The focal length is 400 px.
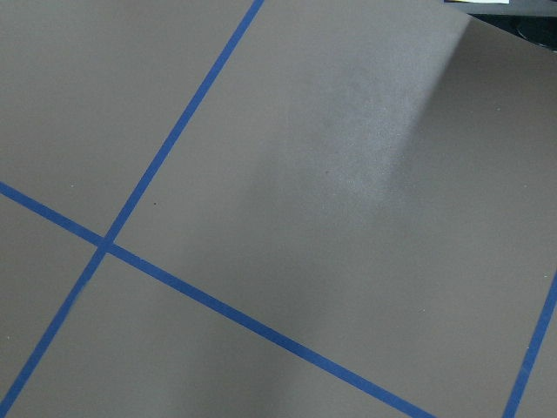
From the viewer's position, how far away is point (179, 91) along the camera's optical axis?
0.421m

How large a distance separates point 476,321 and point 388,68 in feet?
0.887

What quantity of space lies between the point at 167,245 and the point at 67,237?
0.097 m

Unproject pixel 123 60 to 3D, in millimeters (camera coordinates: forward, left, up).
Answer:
(428, 166, 157)

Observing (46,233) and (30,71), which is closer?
(46,233)

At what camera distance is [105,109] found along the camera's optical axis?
41.6 centimetres

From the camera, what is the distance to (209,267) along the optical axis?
0.384 m

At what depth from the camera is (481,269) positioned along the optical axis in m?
0.386

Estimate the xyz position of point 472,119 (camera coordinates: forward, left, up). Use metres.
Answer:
(0.418, -0.201, 0.092)

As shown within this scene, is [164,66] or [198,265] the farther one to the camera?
[164,66]

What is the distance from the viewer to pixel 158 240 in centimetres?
38.9

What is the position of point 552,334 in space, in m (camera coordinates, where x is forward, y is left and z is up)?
(0.374, -0.256, -0.119)

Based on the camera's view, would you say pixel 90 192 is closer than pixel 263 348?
No

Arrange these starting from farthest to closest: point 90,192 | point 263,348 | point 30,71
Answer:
point 30,71 → point 90,192 → point 263,348

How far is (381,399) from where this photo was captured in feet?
1.185

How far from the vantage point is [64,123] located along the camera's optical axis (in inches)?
16.21

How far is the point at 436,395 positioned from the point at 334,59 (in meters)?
0.346

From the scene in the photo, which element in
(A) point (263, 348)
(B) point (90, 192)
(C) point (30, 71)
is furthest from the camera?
(C) point (30, 71)

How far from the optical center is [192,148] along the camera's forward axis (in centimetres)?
40.9

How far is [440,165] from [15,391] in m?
0.455

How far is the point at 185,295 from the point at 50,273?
0.130 meters

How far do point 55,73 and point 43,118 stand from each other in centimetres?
5.2

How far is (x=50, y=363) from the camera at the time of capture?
0.365 metres
